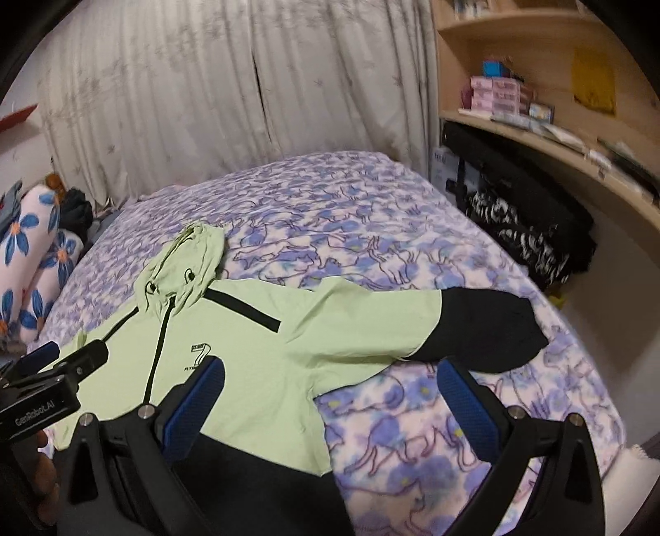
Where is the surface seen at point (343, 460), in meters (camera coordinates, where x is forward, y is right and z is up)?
(0.238, 0.014, -0.202)

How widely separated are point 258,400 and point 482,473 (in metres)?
0.297

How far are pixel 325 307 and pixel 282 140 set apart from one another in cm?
112.7

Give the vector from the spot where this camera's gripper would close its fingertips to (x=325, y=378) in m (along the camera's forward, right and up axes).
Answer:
(0.198, -0.009, -0.092)

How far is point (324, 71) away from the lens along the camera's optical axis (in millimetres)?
906

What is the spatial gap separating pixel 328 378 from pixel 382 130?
1.172 meters

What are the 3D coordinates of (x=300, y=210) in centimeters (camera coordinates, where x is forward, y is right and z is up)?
(69.9, -8.8, 21.2)

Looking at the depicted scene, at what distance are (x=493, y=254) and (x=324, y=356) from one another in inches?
16.58

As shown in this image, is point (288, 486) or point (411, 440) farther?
point (411, 440)

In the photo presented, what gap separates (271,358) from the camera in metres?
0.350

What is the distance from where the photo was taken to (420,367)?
324 millimetres

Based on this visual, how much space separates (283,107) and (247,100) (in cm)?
19.2

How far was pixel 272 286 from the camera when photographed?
1.556ft

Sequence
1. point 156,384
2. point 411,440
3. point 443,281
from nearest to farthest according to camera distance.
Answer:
point 411,440
point 156,384
point 443,281

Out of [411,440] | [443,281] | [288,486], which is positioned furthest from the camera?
[443,281]

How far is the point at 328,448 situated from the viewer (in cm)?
25.4

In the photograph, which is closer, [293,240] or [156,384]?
[156,384]

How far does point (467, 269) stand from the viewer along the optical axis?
450 mm

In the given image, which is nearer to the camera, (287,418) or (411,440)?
(411,440)

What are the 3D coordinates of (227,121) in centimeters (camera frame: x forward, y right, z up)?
(102.9, -53.6, 84.4)

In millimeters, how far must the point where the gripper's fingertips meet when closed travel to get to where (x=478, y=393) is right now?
76

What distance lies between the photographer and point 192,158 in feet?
3.704

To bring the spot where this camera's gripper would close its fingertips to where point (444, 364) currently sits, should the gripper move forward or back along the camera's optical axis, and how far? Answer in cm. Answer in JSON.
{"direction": "back", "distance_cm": 2.8}

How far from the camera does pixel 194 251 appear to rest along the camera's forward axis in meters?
0.578

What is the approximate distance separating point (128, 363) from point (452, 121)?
4.542ft

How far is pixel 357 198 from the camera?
2.348ft

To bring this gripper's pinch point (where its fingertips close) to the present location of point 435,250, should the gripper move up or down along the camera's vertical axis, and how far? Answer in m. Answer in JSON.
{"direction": "up", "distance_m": 0.109}
